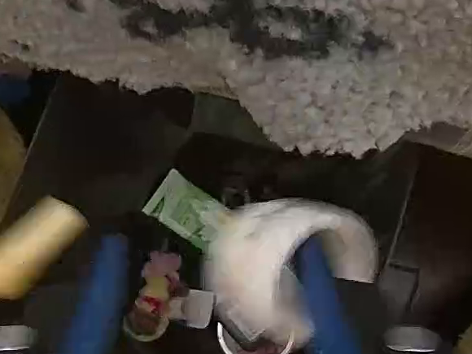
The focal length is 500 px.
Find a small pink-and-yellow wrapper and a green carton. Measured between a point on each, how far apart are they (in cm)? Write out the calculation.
Small pink-and-yellow wrapper: at (157, 287), depth ≈ 40.1 cm
Green carton: at (185, 210), depth ≈ 40.7 cm
Offset across the image ≈ 7.0 cm
Depth offset = 40.7 - 40.1 = 0.6 cm
Straight-line distance = √(offset across the image² + depth offset²) = √(7.0² + 0.6²) = 7.0 cm
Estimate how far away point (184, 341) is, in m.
0.392
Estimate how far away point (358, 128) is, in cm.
14.2
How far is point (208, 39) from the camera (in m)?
0.153
